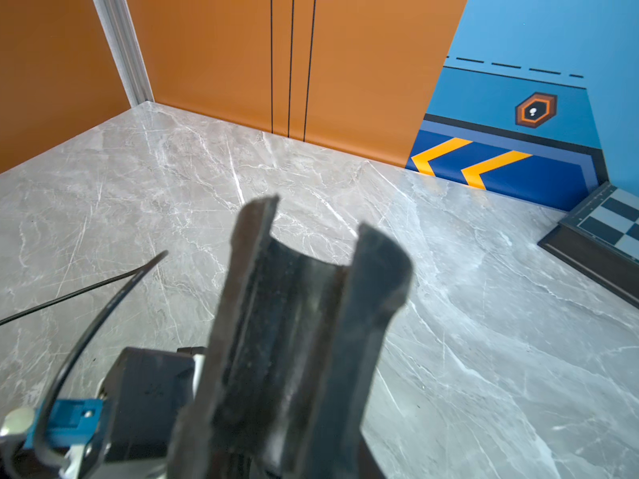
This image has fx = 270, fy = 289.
Can you see whether the surface at (88,16) or the surface at (104,103) is farther from the camera? Use a full sentence. Answer: Ranking the surface at (88,16) and the surface at (104,103) by depth, the farther comes out as the surface at (104,103).
Can you tell if the surface at (266,163) is closer to the camera than the surface at (401,396)? Answer yes or no. Answer: no
Estimate the real-world distance between the surface at (88,16) and the surface at (104,103). Use a full sentence. Answer: Taking depth into account, the surface at (88,16) and the surface at (104,103) are 5.6 inches apart.
Compared to the surface at (528,452), how much farther from the lens is the surface at (567,268)? Use a full sentence. Answer: Behind the surface at (528,452), at a greater camera distance, sits the surface at (567,268), by 5.5 inches.
what is distance of the surface at (310,21) to the camera
Use a full sentence. Answer: The estimated depth of the surface at (310,21) from the camera is 16.4 inches.
What is the direct line distance between the surface at (401,396) and the surface at (266,163)? Use a full sentence. Answer: The segment joining the surface at (401,396) and the surface at (266,163) has a length of 14.2 inches.
